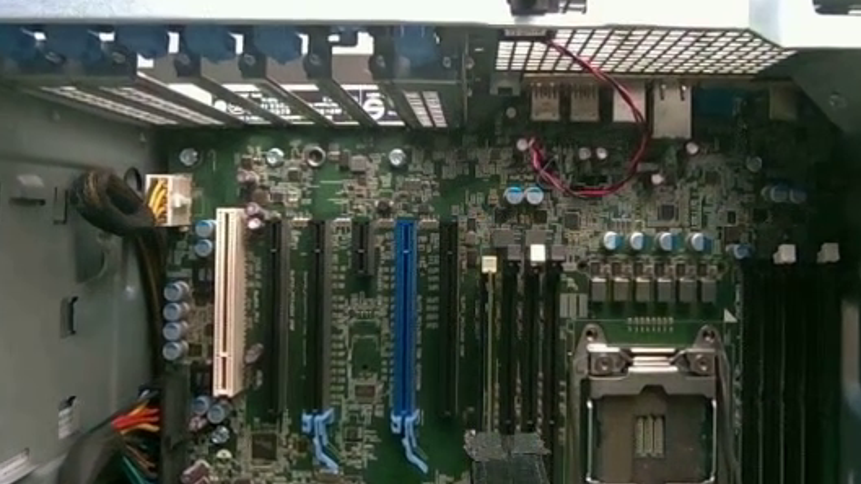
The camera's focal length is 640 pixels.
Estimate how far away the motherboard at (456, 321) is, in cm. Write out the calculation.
True size ≈ 27.3 cm
Edges: (165, 348), (739, 295)
Size in pixels = √((739 − 165)² + (348 − 295)²) = 576 px
Distance from the camera = focal length × true size ÷ size in pixels = 640 × 27.3 ÷ 576 = 30.3 cm
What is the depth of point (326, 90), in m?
0.218
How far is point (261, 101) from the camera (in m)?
0.247
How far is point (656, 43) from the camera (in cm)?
22.8
